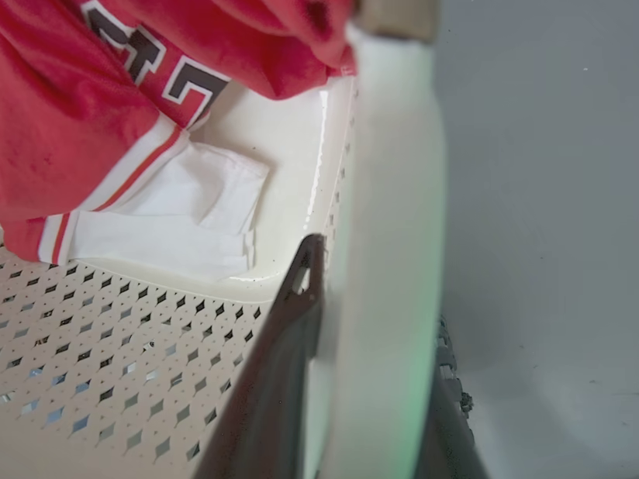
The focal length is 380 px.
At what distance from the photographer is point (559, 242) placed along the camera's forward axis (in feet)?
1.448

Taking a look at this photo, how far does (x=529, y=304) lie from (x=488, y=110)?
9.62 inches

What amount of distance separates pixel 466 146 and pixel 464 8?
14.2cm

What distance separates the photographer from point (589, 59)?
1.227 ft

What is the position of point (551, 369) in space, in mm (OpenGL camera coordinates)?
(306, -172, -500)

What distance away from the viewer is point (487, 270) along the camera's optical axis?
46.9cm

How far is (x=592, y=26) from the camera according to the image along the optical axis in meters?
0.364

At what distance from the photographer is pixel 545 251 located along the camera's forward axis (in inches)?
17.63

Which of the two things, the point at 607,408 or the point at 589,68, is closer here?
the point at 589,68

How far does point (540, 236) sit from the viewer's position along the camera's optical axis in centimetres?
44.4

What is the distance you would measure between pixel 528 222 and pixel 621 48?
0.201m

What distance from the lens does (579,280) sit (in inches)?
17.76

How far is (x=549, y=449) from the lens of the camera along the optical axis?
1.796 ft

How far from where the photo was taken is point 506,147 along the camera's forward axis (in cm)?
42.1

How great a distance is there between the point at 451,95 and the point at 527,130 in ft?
0.304

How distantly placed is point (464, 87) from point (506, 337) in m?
0.318

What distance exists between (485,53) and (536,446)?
0.539m

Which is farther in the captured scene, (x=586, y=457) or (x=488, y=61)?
(x=586, y=457)

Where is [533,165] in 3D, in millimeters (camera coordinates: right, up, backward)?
(241, 84, -422)

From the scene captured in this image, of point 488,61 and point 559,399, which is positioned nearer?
point 488,61

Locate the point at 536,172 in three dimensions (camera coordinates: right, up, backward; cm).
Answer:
(24.6, 7.6, -42.4)
